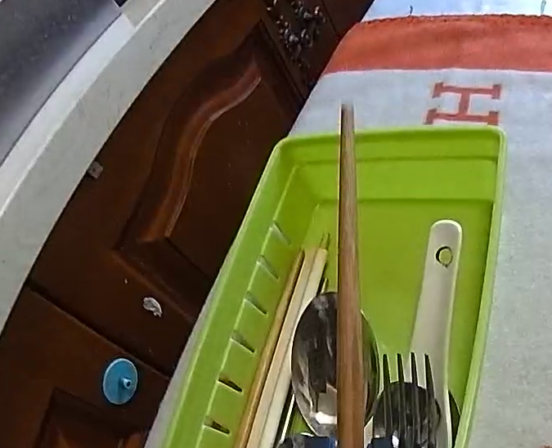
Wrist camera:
Checking point (x=181, y=46) against point (x=50, y=88), the farther from the camera turns out to be point (x=181, y=46).
Comparing point (x=83, y=13) and point (x=428, y=171), the smaller distance from the camera belongs to point (x=428, y=171).
The actual distance between point (x=458, y=21) and point (x=83, y=13) is close to 29.8 centimeters.
Measured from the camera, the closer of point (x=458, y=21) and point (x=285, y=192) is point (x=285, y=192).
The estimated depth of point (x=494, y=239) from the camera is 17.5 centimeters.
